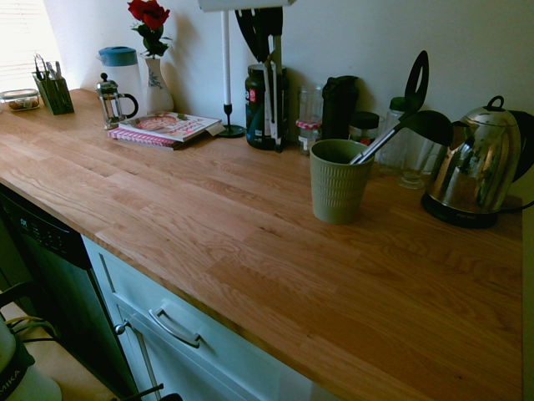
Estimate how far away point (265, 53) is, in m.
0.632
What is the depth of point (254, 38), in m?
0.604
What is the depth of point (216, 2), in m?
0.584
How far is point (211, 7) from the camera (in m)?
0.596
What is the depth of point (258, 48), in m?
0.615
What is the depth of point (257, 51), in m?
0.621
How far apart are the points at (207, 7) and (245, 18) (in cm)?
7.9
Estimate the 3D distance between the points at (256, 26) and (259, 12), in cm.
2.5
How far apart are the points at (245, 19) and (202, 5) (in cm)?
9.0
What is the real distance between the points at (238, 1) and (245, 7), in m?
0.016
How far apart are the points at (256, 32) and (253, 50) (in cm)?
3.7
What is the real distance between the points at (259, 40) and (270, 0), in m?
0.080
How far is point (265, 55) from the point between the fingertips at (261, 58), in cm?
1.1
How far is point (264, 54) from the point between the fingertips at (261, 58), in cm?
1.3
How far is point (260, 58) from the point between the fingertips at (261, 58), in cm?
1.5
